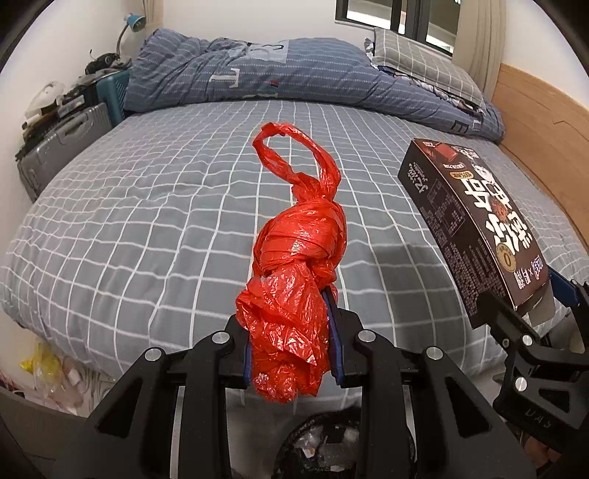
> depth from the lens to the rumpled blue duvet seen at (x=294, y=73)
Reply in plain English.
In camera coordinates, the rumpled blue duvet seen at (x=294, y=73) has a depth of 697 mm.
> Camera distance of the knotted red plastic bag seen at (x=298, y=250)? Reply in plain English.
The estimated depth of the knotted red plastic bag seen at (x=298, y=250) from the camera is 105 mm.
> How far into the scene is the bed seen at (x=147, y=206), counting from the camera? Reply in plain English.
Looking through the camera, the bed seen at (x=147, y=206) is about 292 mm away.
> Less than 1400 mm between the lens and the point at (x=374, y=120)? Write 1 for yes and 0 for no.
1
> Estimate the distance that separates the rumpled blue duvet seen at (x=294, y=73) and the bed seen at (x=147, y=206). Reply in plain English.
A straight line from the rumpled blue duvet seen at (x=294, y=73) to the bed seen at (x=147, y=206) would be 755 mm long.
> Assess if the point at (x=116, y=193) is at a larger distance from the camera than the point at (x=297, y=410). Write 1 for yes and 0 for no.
1
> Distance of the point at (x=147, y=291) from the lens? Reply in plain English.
The point at (x=147, y=291) appears at a camera distance of 202 mm.
